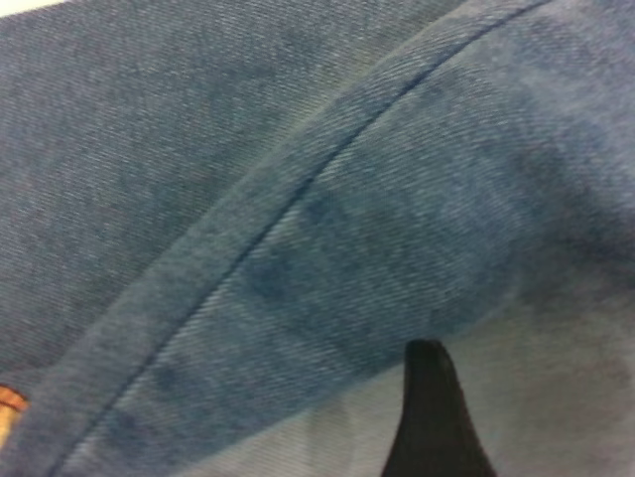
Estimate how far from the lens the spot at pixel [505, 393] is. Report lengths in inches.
5.1 in
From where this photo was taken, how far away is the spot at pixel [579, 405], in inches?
5.0 in
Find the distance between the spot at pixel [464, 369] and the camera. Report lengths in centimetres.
12.9 cm
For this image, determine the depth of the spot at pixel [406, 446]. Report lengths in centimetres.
8.8 cm
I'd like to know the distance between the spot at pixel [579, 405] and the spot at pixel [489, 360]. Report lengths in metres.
0.020 m
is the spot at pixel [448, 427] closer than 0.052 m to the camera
No
